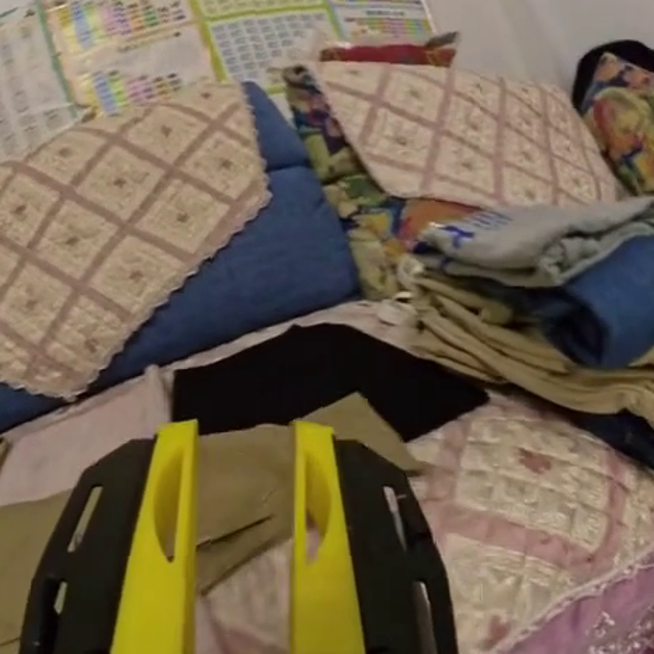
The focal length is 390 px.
Input: Estimate depth: pixel (191,345). Answer in mm. Answer in a sentence.
Output: The distance between the camera and pixel (191,345) comes out to 984 millimetres.
Input: For this image, determine the depth of pixel (289,347). Answer in mm. Tell me briefly.
Output: Pixel (289,347) lies at roughly 852 millimetres from the camera.
Input: the depth at pixel (162,160) in mm? Tell me briefly.
Output: By my estimate, pixel (162,160) is 1015 millimetres from the camera.
Input: What depth would a depth sensor at the camera report for pixel (190,358) in mm? Tell me briefly.
Output: The distance between the lens and pixel (190,358) is 971 millimetres.
Input: Which is farther from the spot the photo was taken from, pixel (228,338) or pixel (525,344)? Answer in a sentence.
Output: In this photo, of pixel (228,338) and pixel (525,344), the more distant one is pixel (228,338).
Input: Pixel (47,263) is how far from the camera in mm? Tell me briefly.
Output: Pixel (47,263) appears at a camera distance of 877 millimetres.
Input: I'd like to know the distance between pixel (162,160) and pixel (191,345). Answer in mm. Answer in a sentence.
Output: The direct distance between pixel (162,160) and pixel (191,345) works out to 533 millimetres.
